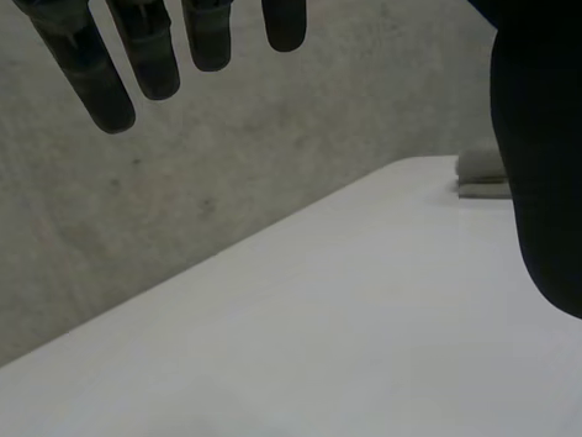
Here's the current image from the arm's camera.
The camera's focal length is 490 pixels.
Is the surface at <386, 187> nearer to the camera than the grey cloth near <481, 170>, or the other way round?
grey cloth near <481, 170>
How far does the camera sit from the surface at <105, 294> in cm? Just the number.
64.2
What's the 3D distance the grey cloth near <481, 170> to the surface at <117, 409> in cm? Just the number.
49.8
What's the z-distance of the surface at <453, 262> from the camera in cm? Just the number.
47.7
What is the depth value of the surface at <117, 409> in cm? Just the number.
40.1
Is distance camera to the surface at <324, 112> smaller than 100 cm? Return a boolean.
true
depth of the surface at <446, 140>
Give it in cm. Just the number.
107.3
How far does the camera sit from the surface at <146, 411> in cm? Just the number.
38.6
